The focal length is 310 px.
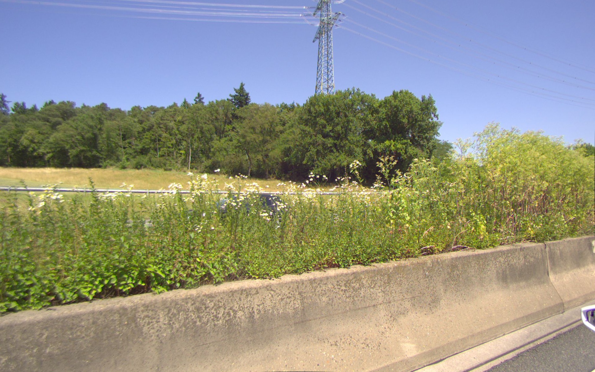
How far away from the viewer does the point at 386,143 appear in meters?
54.6

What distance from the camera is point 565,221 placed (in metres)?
5.23

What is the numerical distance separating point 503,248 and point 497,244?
0.26 ft

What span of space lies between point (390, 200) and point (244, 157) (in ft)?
243

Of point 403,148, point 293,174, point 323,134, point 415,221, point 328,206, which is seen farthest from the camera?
point 293,174

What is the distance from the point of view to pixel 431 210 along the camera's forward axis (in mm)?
3854

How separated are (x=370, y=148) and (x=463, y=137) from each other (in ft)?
169

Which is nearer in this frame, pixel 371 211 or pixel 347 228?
pixel 347 228

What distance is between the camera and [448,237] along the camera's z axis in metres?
3.53

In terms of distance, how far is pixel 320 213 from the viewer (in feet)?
13.0

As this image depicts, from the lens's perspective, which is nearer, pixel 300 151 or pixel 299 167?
pixel 300 151

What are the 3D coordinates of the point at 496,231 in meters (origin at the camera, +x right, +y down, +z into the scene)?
(2.78, 0.59, 4.31)

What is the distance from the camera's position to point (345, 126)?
2166 inches

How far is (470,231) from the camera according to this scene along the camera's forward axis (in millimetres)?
3894

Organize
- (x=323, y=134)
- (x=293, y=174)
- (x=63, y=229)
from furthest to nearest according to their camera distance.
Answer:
(x=293, y=174), (x=323, y=134), (x=63, y=229)

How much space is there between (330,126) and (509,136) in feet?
186

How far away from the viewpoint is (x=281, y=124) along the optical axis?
2801 inches

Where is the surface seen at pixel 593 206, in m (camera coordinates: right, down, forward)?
(5.93, 0.36, 6.16)

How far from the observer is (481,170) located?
4.70 meters

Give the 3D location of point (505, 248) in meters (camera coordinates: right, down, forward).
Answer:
(2.61, 0.74, 3.87)

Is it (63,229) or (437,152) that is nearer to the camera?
(63,229)

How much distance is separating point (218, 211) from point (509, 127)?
5.14m

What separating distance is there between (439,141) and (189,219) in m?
80.9
